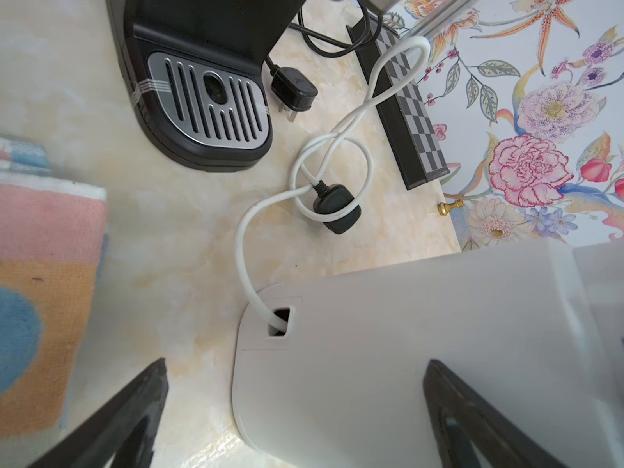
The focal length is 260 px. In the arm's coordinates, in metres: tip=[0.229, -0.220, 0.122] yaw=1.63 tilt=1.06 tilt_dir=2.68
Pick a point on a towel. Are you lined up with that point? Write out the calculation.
Towel: at (16, 225)
Going straight down, the gripper lands at: (184, 362)
Error right in the image ~ -0.093 m
Error up in the image ~ 0.054 m
Image right, in the arm's axes = (cos(yaw), sin(yaw)) = (cos(1.63), sin(1.63)) = (-0.059, 0.998)
Image up, in the arm's axes = (-sin(yaw), cos(yaw)) = (-0.998, -0.059)
Move = error right * image right + error up * image up = -0.093 * (-0.059, 0.998) + 0.054 * (-0.998, -0.059) = (-0.048, -0.096) m
New position = tip + move = (0.229, -0.220) + (-0.048, -0.096) = (0.181, -0.316) m
Distance to move = sqrt((-0.048)**2 + (-0.096)**2) = 0.107 m
Lined up (within 0.02 m)? 0.107 >= 0.02, so no
